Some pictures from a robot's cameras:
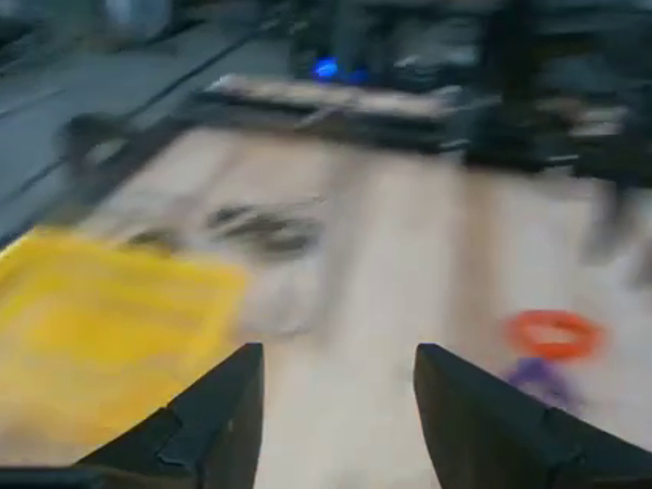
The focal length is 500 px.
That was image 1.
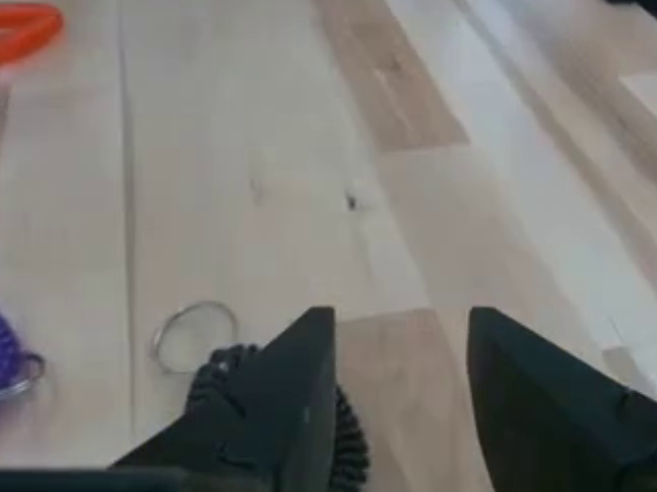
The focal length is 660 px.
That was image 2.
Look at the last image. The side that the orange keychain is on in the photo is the left.
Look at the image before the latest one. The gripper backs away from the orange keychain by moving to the left.
